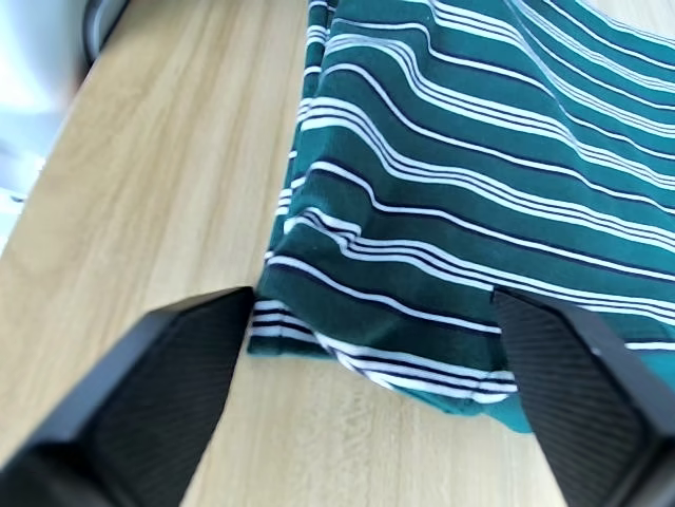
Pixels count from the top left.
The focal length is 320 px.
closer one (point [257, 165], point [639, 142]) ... point [257, 165]
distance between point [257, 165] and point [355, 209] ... 42 millimetres
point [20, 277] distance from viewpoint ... 92 millimetres
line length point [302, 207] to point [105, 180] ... 66 millimetres
